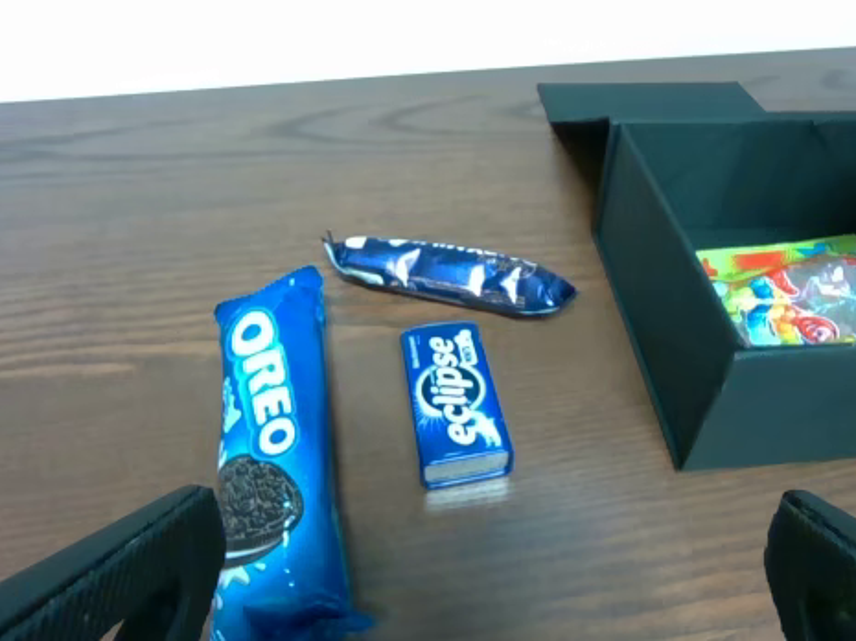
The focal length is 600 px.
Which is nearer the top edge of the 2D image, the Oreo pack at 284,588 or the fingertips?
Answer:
the fingertips
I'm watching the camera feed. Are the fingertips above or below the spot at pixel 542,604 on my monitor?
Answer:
above
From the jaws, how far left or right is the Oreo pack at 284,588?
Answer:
left 64 millimetres
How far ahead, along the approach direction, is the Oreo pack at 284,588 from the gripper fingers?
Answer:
roughly 58 millimetres
